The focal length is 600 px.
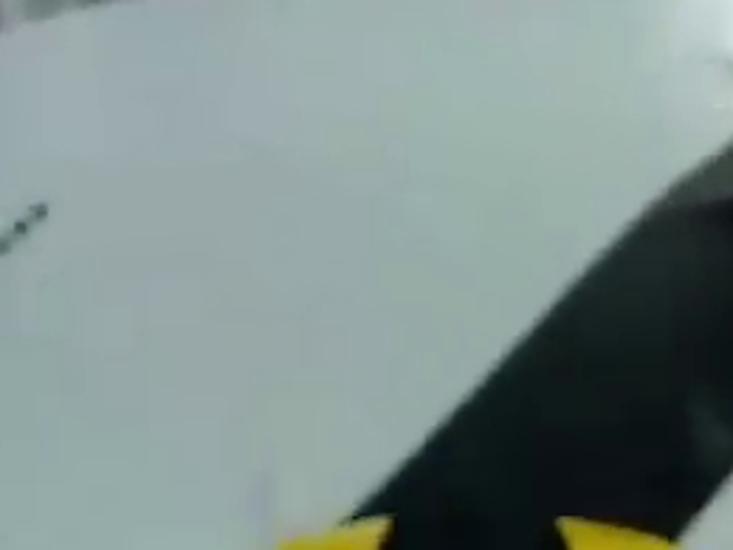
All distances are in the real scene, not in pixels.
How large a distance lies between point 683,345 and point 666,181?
0.144 metres

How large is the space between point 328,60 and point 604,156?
278mm

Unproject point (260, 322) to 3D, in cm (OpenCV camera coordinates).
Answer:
(-5.0, 2.2, 27.7)

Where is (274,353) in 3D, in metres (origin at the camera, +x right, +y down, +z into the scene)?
(-0.041, 0.034, 0.262)

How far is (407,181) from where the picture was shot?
0.356 metres

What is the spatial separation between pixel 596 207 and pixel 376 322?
14.9cm

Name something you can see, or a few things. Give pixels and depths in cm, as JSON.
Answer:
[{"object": "dark sleeve", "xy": [613, 387], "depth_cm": 22.6}]

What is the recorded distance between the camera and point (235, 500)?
8.17 inches

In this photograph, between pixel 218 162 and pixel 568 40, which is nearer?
pixel 218 162

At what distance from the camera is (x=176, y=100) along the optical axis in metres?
0.495

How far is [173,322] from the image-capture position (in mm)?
282

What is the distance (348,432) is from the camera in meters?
0.227

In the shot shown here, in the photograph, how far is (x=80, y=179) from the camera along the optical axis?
40.5cm

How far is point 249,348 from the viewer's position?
0.266m

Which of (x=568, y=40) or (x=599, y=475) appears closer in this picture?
(x=599, y=475)

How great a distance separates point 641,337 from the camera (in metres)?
0.245

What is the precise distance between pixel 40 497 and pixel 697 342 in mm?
292

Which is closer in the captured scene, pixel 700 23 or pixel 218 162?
pixel 218 162
